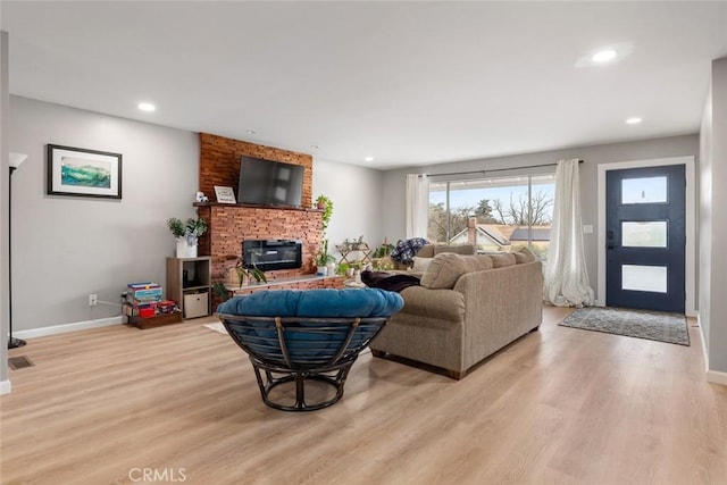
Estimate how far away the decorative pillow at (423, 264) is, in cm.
530.7
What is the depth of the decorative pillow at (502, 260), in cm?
364.5
